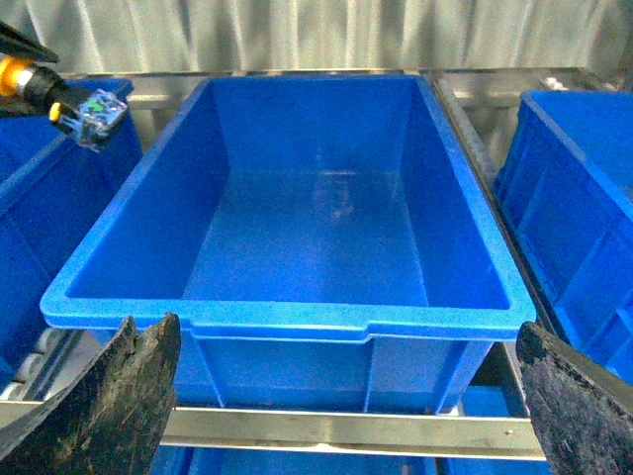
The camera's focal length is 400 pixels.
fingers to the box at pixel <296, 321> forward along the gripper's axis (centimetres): 12.3
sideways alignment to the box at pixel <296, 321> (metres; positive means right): -0.022
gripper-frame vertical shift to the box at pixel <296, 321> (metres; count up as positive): -0.105
